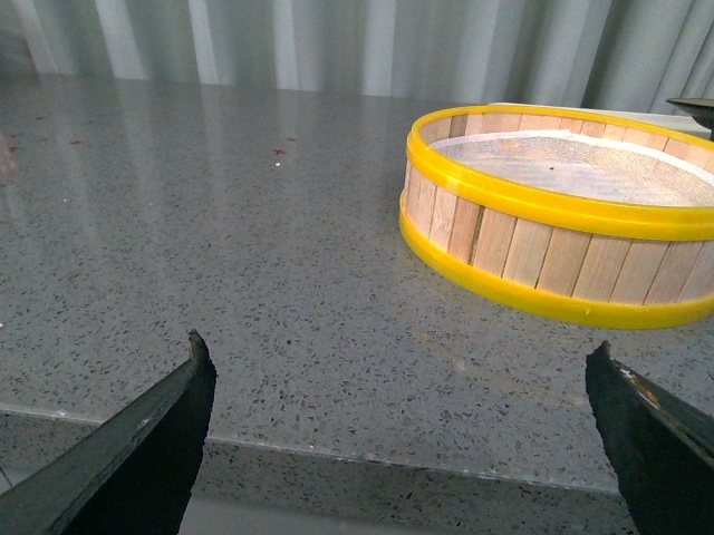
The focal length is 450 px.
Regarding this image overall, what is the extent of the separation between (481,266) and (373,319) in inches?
2.65

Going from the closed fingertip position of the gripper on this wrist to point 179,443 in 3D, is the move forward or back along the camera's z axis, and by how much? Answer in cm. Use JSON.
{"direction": "back", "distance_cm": 2.0}

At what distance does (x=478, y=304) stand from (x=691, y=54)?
687mm

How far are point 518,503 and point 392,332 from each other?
91 mm

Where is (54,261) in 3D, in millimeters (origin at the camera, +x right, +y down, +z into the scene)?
(-181, -8, 263)

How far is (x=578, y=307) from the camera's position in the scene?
0.742 feet

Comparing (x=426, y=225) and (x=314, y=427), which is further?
(x=426, y=225)

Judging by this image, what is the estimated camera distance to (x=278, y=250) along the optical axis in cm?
28.6

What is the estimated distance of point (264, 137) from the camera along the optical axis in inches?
20.24

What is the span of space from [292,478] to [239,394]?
4.0 centimetres

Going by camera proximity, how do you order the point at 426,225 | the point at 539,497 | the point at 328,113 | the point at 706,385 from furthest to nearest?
the point at 328,113, the point at 426,225, the point at 706,385, the point at 539,497

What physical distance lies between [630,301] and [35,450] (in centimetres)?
28.0

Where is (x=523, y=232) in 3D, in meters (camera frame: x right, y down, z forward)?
(0.083, -0.021, 0.221)

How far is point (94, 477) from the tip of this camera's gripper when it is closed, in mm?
61

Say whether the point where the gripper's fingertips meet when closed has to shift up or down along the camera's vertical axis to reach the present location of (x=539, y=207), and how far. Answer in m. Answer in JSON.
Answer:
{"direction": "up", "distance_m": 0.053}

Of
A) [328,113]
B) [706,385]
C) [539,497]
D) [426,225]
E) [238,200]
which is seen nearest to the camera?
[539,497]

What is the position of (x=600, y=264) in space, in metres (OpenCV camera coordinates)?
(0.118, -0.005, 0.215)

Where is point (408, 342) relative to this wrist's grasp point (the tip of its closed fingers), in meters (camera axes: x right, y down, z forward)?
(0.016, 0.011, 0.112)

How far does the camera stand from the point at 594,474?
0.158 metres

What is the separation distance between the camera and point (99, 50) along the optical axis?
0.793 metres

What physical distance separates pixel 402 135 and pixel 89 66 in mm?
636

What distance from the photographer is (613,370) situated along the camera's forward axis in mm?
91

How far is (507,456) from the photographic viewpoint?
163 millimetres

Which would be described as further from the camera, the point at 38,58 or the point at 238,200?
the point at 38,58

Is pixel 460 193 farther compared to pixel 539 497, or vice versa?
pixel 460 193

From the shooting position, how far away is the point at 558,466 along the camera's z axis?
16.0cm

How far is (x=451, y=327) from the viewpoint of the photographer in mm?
226
